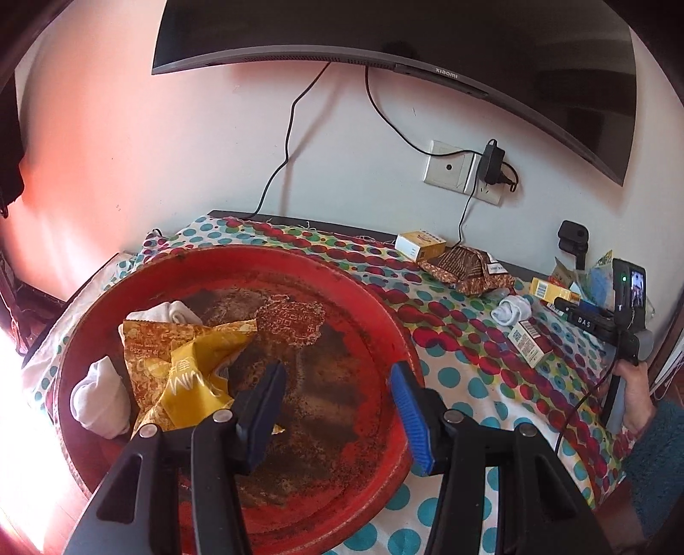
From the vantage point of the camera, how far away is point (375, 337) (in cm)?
25.7

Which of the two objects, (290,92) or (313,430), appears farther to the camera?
(290,92)

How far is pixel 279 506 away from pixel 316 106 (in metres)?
0.518

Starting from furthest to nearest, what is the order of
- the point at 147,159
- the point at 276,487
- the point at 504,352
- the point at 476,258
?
the point at 147,159
the point at 476,258
the point at 504,352
the point at 276,487

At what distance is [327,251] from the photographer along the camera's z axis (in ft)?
1.305

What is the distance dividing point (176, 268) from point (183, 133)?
13.32 inches

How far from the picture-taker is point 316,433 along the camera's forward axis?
179 millimetres

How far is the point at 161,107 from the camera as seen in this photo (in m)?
0.346

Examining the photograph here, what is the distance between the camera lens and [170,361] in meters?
0.166

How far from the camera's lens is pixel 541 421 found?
180 millimetres

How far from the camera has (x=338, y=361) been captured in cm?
23.7

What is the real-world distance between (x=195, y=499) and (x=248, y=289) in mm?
274

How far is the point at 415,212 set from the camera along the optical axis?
468mm

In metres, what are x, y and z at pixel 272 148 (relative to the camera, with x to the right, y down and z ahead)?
(-0.118, -0.266, 0.414)

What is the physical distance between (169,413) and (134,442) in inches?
2.95

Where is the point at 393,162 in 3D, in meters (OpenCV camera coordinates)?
(0.099, -0.234, 0.416)

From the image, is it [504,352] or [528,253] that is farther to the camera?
[528,253]

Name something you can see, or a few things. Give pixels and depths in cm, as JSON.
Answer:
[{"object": "round red tray", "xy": [349, 306], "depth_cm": 28.7}]
